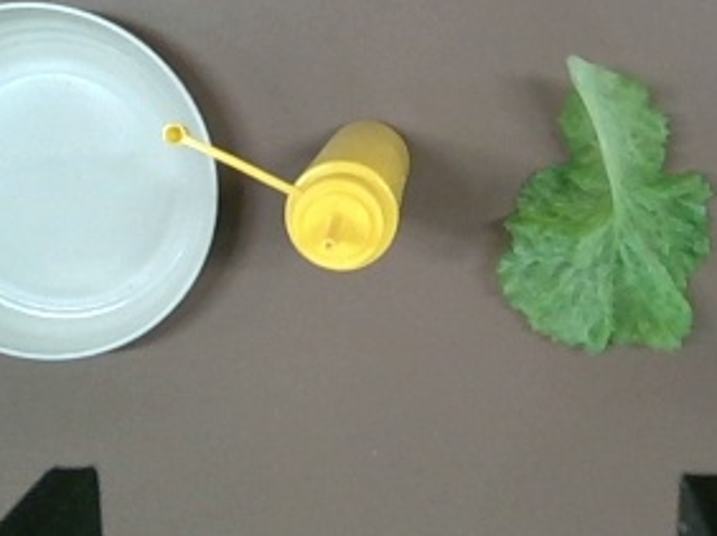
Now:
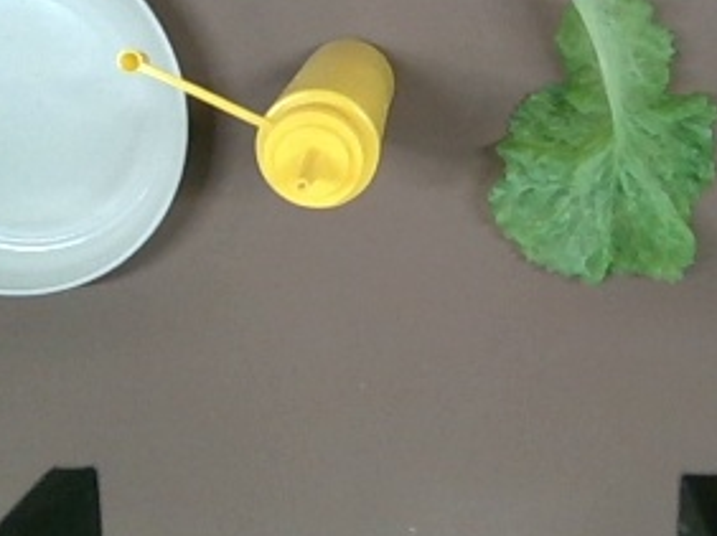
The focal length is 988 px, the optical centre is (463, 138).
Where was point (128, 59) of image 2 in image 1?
[172, 132]
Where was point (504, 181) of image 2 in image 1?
[511, 254]
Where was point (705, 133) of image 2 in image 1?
[699, 210]
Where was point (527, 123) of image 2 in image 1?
[533, 199]
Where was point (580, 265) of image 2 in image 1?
[583, 335]
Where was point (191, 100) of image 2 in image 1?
[224, 172]
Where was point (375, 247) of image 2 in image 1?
[389, 317]
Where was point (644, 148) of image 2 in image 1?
[642, 223]
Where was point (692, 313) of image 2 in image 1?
[691, 382]
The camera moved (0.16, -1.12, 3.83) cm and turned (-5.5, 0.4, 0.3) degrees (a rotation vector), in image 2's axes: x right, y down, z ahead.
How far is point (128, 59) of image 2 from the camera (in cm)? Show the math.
Match in image 1: (172, 132)
Lens distortion: small
With the camera's turn undone = (172, 132) rotated by (5.5, -0.4, -0.3) degrees = (163, 38)
Disparity in x = 163 − 128 = 35 px
Pixels from centre = 163 − 463 = -300 px
Depth = (focal length × move right − pixels from centre × move ahead) / disparity = (988 × 0.16 − (-300) × 3.83) / 35 = (158.08 − (-1149)) / 35 = 1307.08 / 35 = 37.3 cm
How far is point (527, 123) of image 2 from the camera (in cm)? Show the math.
Match in image 1: (533, 199)
Lens distortion: small
With the camera's turn undone = (533, 199) rotated by (5.5, -0.4, -0.3) degrees = (526, 104)
Disparity in y = 104 − 123 = -19 px
Pixels from centre = 104 − 138 = -34 px
Depth = (focal length × move down − pixels from centre × move ahead) / disparity = (988 × (-1.12) − (-34) × 3.83) / (-19) = (-1106.56 − (-130.22)) / (-19) = -976.34 / (-19) = 51.4 cm
